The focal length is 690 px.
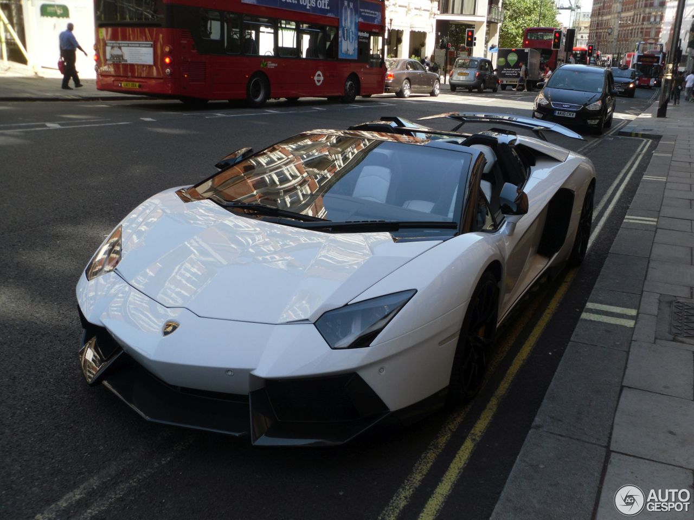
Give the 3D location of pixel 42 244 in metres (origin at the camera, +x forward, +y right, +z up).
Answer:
(5.35, -2.37, 0.12)

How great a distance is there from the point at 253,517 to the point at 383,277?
1.03 meters

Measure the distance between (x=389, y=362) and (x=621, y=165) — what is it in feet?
36.1

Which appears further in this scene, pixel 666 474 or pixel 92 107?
pixel 92 107

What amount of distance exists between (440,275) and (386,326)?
1.36 feet

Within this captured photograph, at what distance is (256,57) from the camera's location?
1822 centimetres

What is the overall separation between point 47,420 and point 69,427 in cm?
13

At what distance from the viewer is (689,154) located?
14.4 metres

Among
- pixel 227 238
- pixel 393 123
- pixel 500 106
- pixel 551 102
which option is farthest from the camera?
pixel 500 106

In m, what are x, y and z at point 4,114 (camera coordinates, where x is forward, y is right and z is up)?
(13.54, -6.74, 2.87)

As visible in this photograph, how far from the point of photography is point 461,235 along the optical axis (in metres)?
3.25

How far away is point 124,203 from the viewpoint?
22.5 feet

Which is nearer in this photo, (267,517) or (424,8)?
(267,517)

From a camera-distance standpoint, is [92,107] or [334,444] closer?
[334,444]

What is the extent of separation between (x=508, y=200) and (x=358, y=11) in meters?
20.8

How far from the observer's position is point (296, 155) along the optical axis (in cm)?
406

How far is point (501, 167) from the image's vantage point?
441 centimetres

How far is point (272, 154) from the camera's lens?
4160 mm

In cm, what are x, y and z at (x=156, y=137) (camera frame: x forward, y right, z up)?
(1168, -323, 208)

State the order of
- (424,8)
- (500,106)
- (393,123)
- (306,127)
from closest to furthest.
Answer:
(393,123)
(306,127)
(500,106)
(424,8)

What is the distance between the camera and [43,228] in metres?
5.82

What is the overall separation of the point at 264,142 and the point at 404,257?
926 cm

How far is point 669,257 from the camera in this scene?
6281mm
